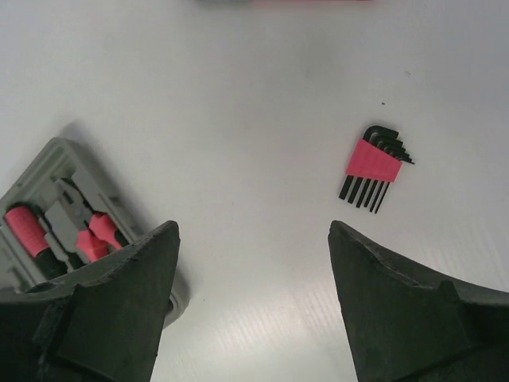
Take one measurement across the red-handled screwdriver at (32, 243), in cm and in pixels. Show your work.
Physical size: about 2.0 cm
Endpoints: (25, 248), (44, 236)
Apparent size = sqrt((44 - 25)^2 + (248 - 236)^2) = 22 px
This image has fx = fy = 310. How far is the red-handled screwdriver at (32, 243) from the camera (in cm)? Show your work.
Distance = focal length * physical size / apparent size = 310 * 2.0 / 22 = 28.2 cm
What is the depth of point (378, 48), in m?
0.225
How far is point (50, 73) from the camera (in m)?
0.304
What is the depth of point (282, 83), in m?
0.246
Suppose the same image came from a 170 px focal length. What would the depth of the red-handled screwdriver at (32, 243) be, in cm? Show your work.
Distance = focal length * physical size / apparent size = 170 * 2.0 / 22 = 15.5 cm
